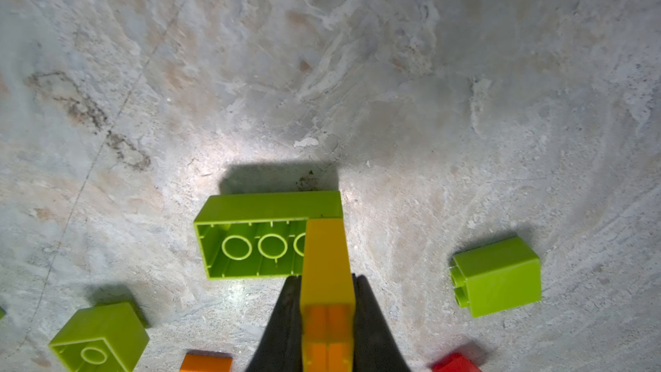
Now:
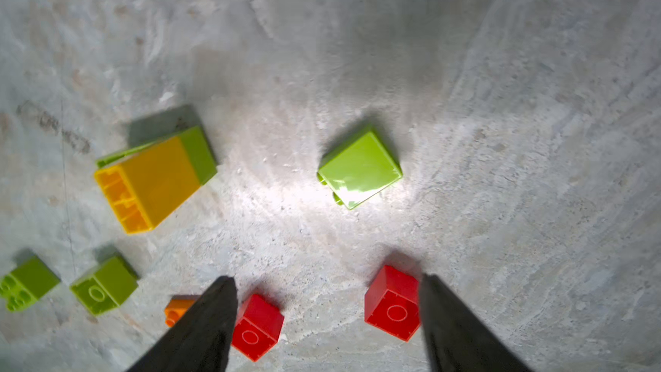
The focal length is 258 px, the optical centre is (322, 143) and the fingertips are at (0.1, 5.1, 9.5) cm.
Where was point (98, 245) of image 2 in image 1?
[100, 282]
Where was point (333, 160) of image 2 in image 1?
[487, 272]
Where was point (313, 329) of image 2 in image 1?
out of view
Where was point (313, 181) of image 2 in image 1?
[431, 272]
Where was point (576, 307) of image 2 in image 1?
out of view
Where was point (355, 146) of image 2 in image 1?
[517, 267]
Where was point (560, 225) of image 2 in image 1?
[608, 343]
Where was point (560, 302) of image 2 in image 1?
out of view
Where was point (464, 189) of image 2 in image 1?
[559, 306]
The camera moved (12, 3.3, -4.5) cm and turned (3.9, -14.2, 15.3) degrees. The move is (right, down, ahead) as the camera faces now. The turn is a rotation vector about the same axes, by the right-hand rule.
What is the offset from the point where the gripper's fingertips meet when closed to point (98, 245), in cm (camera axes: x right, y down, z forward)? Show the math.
Match in image 1: (100, 282)
Lens distortion: small
With the camera's turn undone = (100, 282) rotated by (-3.9, 14.2, -15.3) degrees = (226, 324)
Disparity in x = 226 - 98 = 128 px
Pixels from centre = 226 - 322 = -96 px
Depth = (focal length * move right - pixels from centre * move ahead) / disparity = (258 * 12 - (-96) * (-4.5)) / 128 = (3096 - 432) / 128 = 2664 / 128 = 20.8 cm
Right of the camera ≈ -18.1 cm
Down from the camera ≈ 7.8 cm
From the fingertips = (right, down, depth) - fingertips = (-18.1, 7.8, 20.8) - (0.1, 5.1, 9.5) = (-18.2, 2.7, 11.3) cm
Between the fingers? no
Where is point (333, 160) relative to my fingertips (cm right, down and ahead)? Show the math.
Match in image 1: (487, 272)
Lens distortion: small
With the camera's turn undone = (487, 272) rotated by (-3.9, 14.2, -15.3) degrees = (649, 258)
Disparity in x = 649 - 333 = 316 px
Pixels from centre = 649 - 322 = 327 px
Depth = (focal length * move right - pixels from centre * move ahead) / disparity = (258 * 12 - 327 * (-4.5)) / 316 = (3096 - (-1471.5)) / 316 = 4567.5 / 316 = 14.5 cm
Right of the camera = (x - centre x) * depth / focal length = (333 - 322) * 14.5 / 258 = 0.6 cm
Down from the camera = (y - centre y) * depth / focal length = (160 - 143) * 14.5 / 258 = 1.0 cm
From the fingertips = (right, down, depth) - fingertips = (0.6, 1.0, 14.5) - (0.1, 5.1, 9.5) = (0.5, -4.1, 5.0) cm
Between the fingers? no
